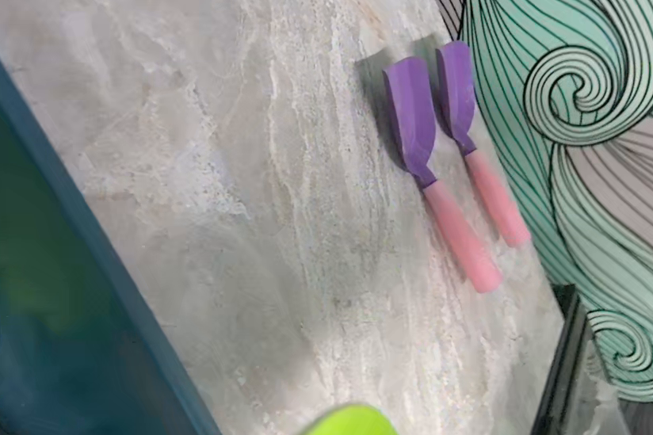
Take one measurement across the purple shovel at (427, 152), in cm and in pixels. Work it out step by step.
Actual span ~ 19.5 cm
Opposite edges: (396, 63), (477, 290)
Span in the image = sqrt((477 - 396)**2 + (290 - 63)**2) = 241 px
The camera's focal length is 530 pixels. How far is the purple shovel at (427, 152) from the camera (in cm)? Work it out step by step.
Depth = focal length * actual span / span in the image = 530 * 19.5 / 241 = 42.9 cm
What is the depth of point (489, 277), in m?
0.461
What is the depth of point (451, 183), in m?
0.508
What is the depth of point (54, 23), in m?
0.244
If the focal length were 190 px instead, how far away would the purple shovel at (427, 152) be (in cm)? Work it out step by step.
Depth = focal length * actual span / span in the image = 190 * 19.5 / 241 = 15.4 cm
